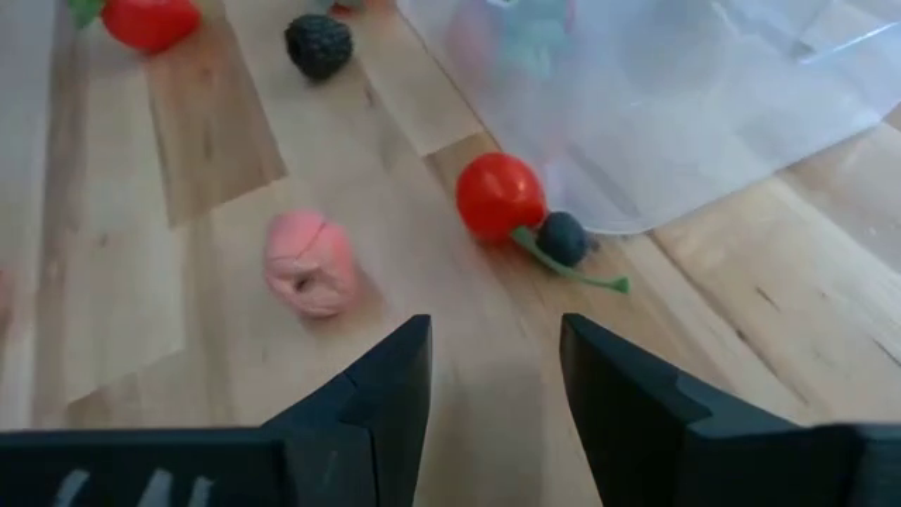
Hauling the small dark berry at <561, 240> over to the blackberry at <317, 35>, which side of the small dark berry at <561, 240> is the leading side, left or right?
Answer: left
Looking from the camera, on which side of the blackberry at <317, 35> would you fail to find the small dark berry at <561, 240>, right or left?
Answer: left
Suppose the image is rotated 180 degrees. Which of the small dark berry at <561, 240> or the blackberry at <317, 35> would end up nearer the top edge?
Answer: the small dark berry
